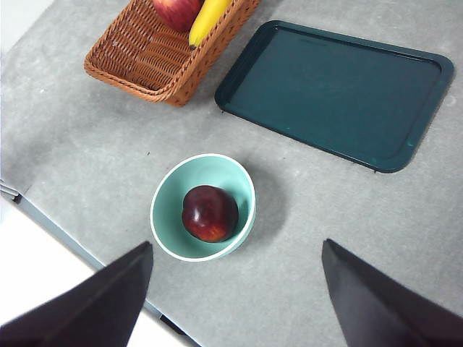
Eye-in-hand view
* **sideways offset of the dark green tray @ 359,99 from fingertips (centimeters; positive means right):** 15
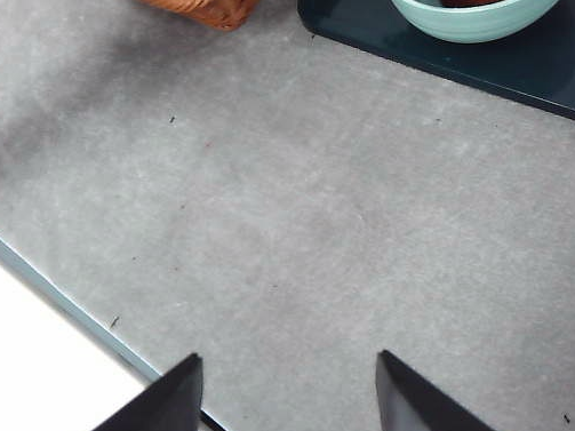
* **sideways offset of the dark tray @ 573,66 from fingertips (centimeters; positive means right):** 16
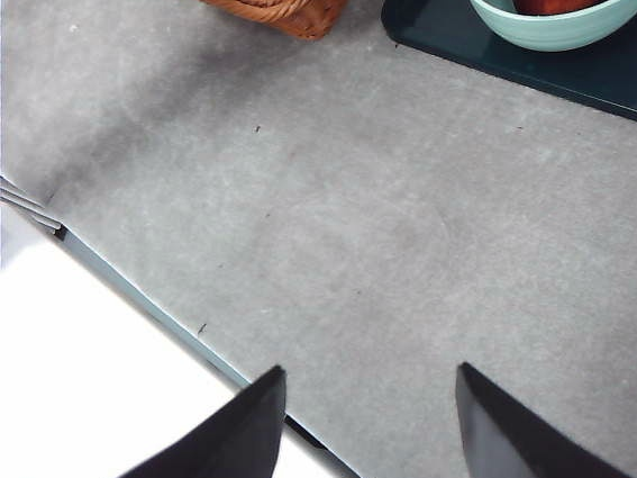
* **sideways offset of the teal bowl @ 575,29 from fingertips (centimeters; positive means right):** 11
